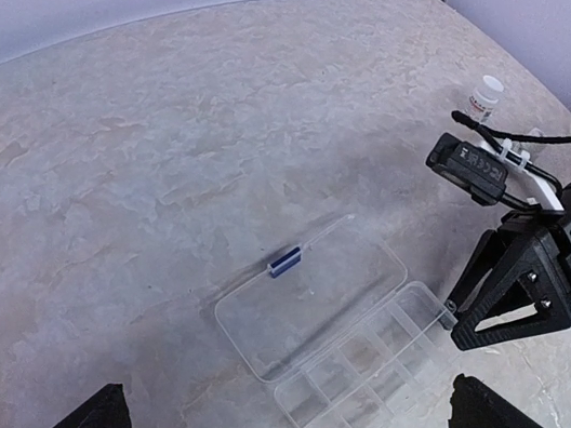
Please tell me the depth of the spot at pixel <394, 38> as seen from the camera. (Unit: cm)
The distance between the lens and the spot at pixel <394, 38> is 51.6 cm.
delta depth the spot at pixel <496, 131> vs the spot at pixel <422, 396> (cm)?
From the camera, the spot at pixel <496, 131> is more distant than the spot at pixel <422, 396> by 18.1 cm.
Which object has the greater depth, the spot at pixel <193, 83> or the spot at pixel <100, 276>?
Between the spot at pixel <100, 276> and the spot at pixel <193, 83>, the one that lies farther from the camera is the spot at pixel <193, 83>.
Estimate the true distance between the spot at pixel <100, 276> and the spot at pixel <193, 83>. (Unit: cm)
The segment joining the spot at pixel <100, 276> and the spot at pixel <193, 83> has a length of 23.3 cm.
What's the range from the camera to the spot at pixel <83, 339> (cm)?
From the lens, the spot at pixel <83, 339> is about 23.3 cm away.
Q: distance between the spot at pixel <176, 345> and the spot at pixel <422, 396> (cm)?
The spot at pixel <422, 396> lies at a distance from the spot at pixel <176, 345> of about 17.8 cm.
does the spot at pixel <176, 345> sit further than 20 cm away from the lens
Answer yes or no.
Yes
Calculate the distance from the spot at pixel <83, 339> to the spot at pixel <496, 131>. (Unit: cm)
The estimated distance from the spot at pixel <496, 131> to the spot at pixel <83, 339> is 48.9 cm.
